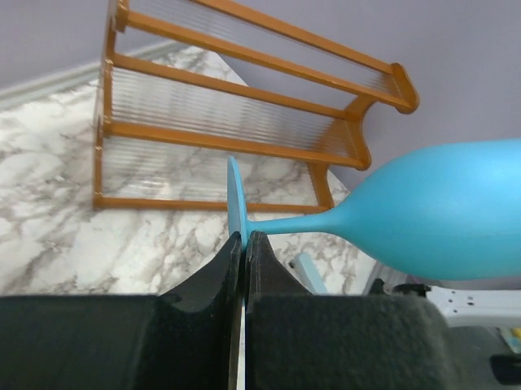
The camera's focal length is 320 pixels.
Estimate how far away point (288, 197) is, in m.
0.728
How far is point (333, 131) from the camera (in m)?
0.704
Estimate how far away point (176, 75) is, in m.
0.506
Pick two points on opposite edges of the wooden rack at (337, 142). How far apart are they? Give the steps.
True size: about 50.7 cm
Opposite edges: (98, 101), (414, 110)
Size in pixels = sqrt((414 - 98)^2 + (110 - 101)^2) = 316 px
